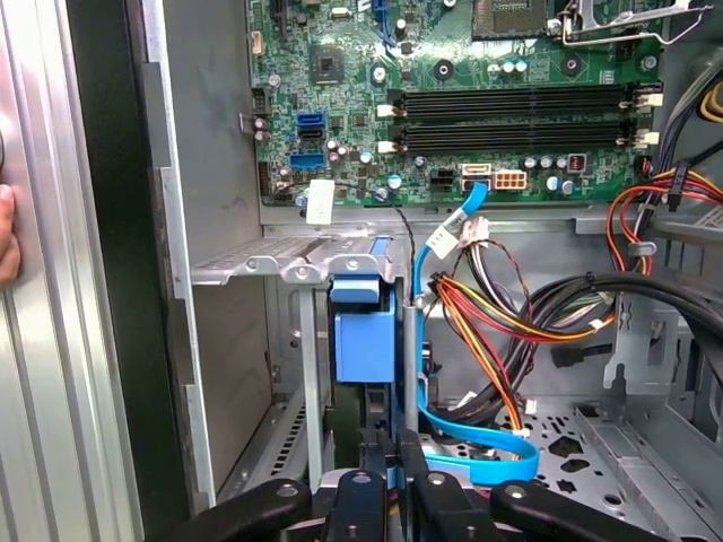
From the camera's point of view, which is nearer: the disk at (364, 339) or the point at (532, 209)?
the disk at (364, 339)
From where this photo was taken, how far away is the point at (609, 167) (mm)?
274mm
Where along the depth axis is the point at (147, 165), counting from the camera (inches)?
5.6in
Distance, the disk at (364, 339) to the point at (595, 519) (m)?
0.089m
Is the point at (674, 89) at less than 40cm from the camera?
yes
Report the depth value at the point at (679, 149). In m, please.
0.277m
